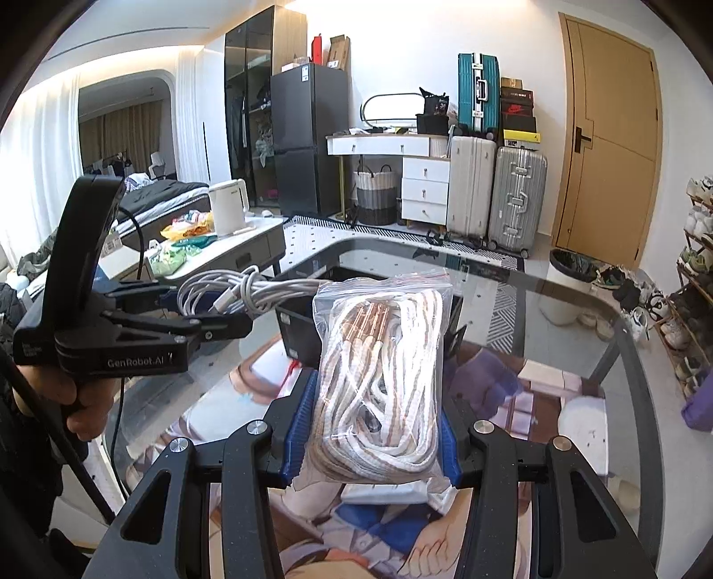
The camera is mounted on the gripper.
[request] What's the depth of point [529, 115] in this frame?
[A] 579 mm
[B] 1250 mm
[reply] [B]
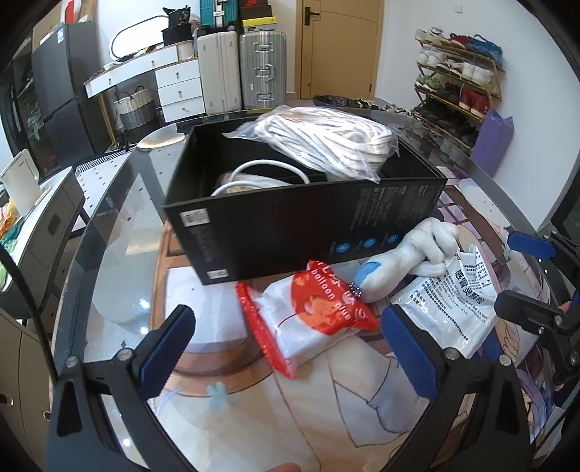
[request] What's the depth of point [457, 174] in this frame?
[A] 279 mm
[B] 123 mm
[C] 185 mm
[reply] [A]
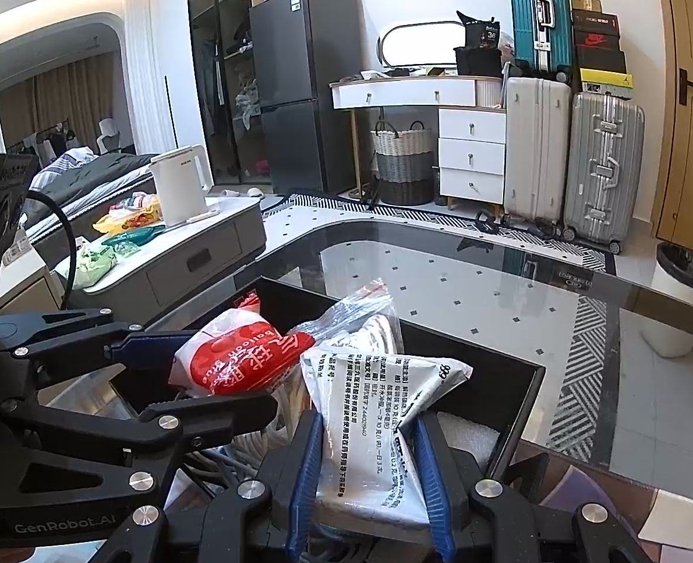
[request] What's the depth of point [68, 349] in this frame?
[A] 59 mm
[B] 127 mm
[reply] [B]
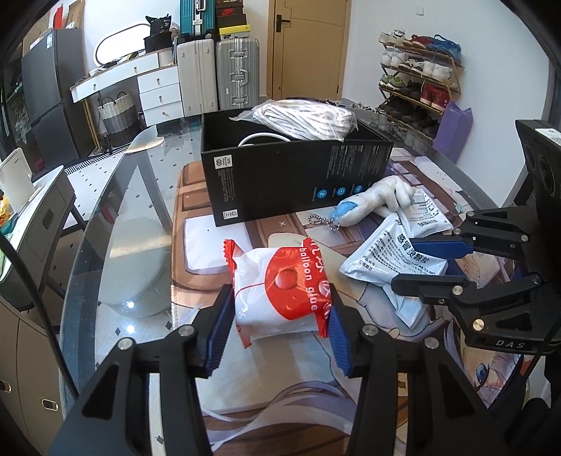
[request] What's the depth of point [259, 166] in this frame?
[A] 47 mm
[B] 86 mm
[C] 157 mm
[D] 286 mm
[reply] [C]
